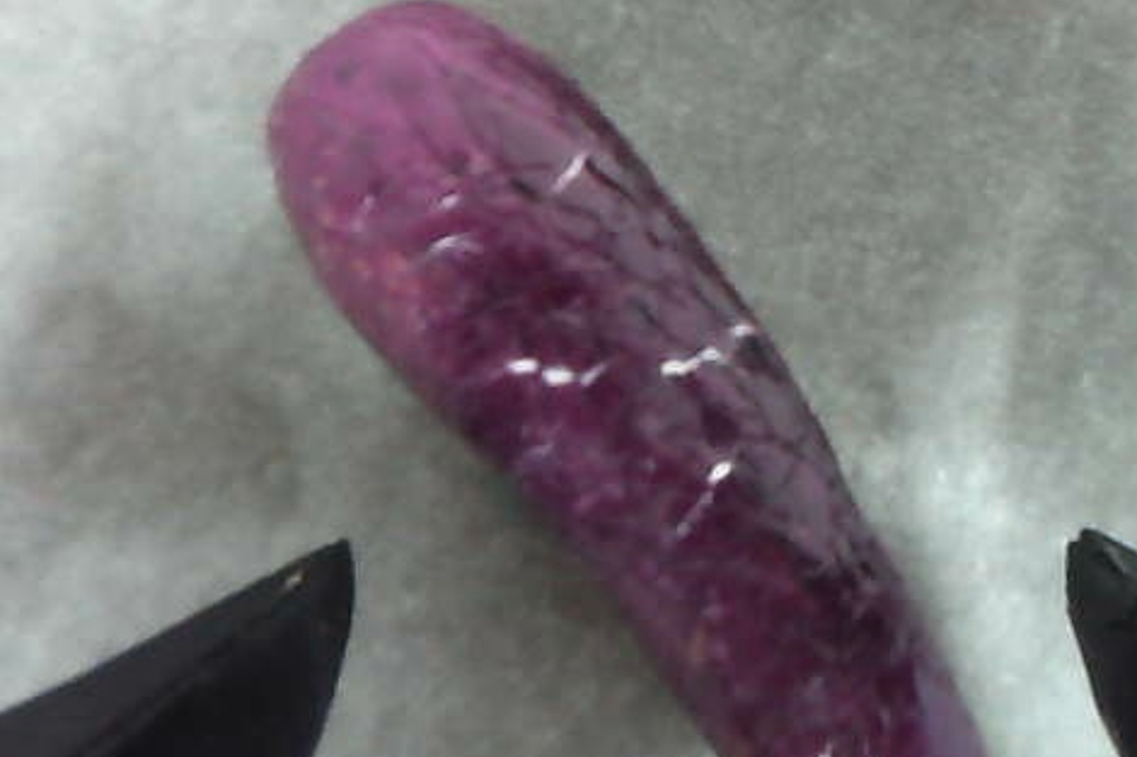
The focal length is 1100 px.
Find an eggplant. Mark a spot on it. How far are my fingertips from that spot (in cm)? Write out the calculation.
Where the fingertips would meet: at (714, 572), depth: about 13.3 cm
Eggplant: at (627, 446), depth: about 12.1 cm
Ahead = object depth - fingertip depth = 12.1 - 13.3 = -1.2 cm
Right of the fingertips: about -1.0 cm
Down from the fingertips: about -1.6 cm
Straight-line distance = sqrt(ahead^2 + right^2 + down^2) = sqrt((-1.2)^2 + (-1.0)^2 + (-1.6)^2) = 2.2 cm
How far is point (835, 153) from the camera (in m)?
0.172
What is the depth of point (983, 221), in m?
0.178
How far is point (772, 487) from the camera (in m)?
0.126
